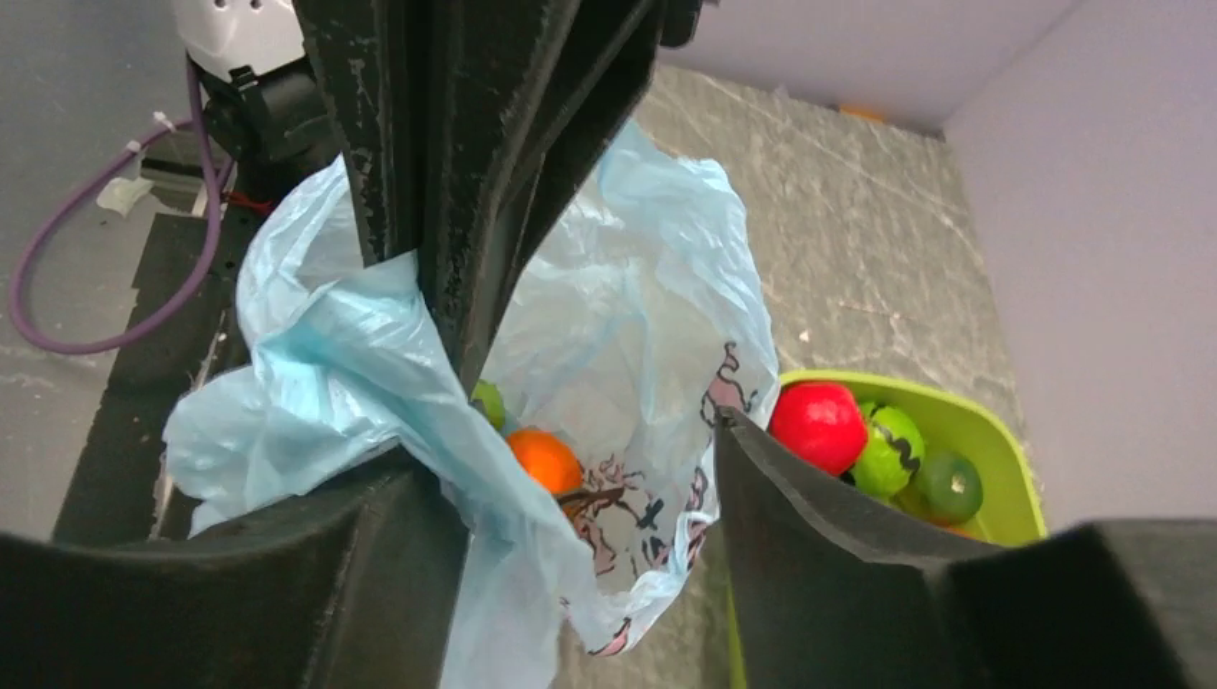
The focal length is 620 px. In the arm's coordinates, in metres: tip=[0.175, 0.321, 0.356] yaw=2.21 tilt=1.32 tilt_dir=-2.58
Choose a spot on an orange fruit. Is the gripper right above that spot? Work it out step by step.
Orange fruit: at (546, 460)
Going straight down, the gripper lands at: (468, 561)
Error right in the picture ≈ 0.034 m
Error up in the picture ≈ 0.053 m
Picture right, in the arm's axes = (cos(yaw), sin(yaw)) = (cos(2.21), sin(2.21)) = (-0.597, 0.803)
Picture up, in the arm's axes = (-sin(yaw), cos(yaw)) = (-0.803, -0.597)
Move = error right × picture right + error up × picture up = 0.034 × (-0.597, 0.803) + 0.053 × (-0.803, -0.597) = (-0.063, -0.004) m
New position = tip + move = (0.175, 0.321) + (-0.063, -0.004) = (0.112, 0.317) m
Distance to move = √((-0.063)² + (-0.004)²) = 0.063 m
Lined up (within 0.02 m)? 0.063 ≥ 0.02, so no
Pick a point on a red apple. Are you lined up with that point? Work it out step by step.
Red apple: at (818, 427)
Going straight down, the gripper lands at: (468, 561)
Error right in the picture ≈ 0.239 m
Error up in the picture ≈ 0.094 m
Picture right, in the arm's axes = (cos(yaw), sin(yaw)) = (cos(2.21), sin(2.21)) = (-0.597, 0.803)
Picture up, in the arm's axes = (-sin(yaw), cos(yaw)) = (-0.803, -0.597)
Move = error right × picture right + error up × picture up = 0.239 × (-0.597, 0.803) + 0.094 × (-0.803, -0.597) = (-0.218, 0.136) m
New position = tip + move = (0.175, 0.321) + (-0.218, 0.136) = (-0.043, 0.457) m
Distance to move = √((-0.218)² + 0.136²) = 0.257 m
Lined up (within 0.02 m)? 0.257 ≥ 0.02, so no
